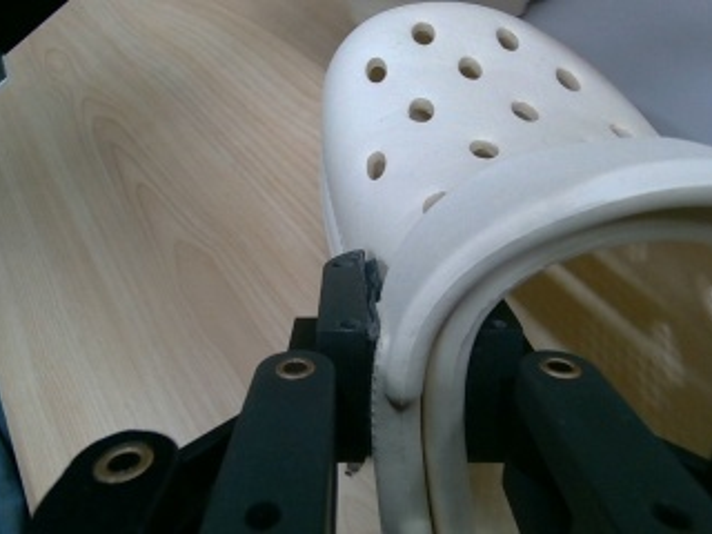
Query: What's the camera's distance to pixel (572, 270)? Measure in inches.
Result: About 6.3 inches
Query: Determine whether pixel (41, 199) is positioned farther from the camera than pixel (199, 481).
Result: Yes
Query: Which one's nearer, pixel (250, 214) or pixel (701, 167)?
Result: Pixel (701, 167)
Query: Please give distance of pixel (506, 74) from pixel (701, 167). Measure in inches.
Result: About 2.3 inches
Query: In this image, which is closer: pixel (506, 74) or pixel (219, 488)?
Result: Pixel (219, 488)
